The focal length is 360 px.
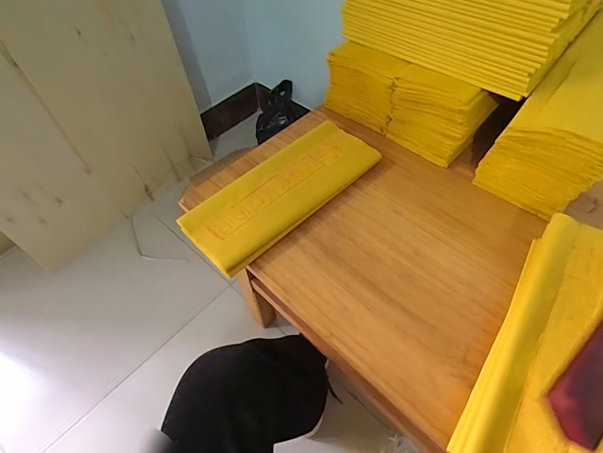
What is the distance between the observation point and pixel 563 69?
0.51m

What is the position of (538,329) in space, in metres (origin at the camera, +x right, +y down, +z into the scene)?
(0.243, 0.106, 0.372)

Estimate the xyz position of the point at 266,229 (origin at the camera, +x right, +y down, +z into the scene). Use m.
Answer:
(-0.050, 0.005, 0.519)

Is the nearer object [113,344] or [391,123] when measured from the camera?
[391,123]

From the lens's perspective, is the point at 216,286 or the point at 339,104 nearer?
the point at 339,104

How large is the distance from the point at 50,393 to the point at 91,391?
109mm

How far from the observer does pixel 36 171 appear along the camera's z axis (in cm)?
83.4

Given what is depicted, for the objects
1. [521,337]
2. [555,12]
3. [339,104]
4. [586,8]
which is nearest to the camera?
[521,337]

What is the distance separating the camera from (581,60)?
50.6 centimetres

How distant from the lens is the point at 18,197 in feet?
2.87

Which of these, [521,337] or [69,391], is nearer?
[521,337]

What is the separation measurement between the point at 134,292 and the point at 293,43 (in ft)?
3.43

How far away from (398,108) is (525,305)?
0.35 metres

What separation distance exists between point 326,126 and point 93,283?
854 mm

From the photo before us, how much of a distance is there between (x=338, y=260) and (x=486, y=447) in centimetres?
25.8

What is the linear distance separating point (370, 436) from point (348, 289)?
0.48 meters

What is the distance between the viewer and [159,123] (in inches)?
44.19

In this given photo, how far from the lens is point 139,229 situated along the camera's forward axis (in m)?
1.08

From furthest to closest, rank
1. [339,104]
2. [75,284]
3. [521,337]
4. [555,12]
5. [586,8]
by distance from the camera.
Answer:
[75,284] → [339,104] → [586,8] → [555,12] → [521,337]

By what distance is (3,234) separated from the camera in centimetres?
96.2

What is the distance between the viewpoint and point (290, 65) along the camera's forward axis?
1.41 metres

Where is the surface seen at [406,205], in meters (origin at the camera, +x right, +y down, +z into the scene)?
(0.162, -0.033, 0.557)

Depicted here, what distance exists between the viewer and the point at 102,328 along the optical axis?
1103 millimetres
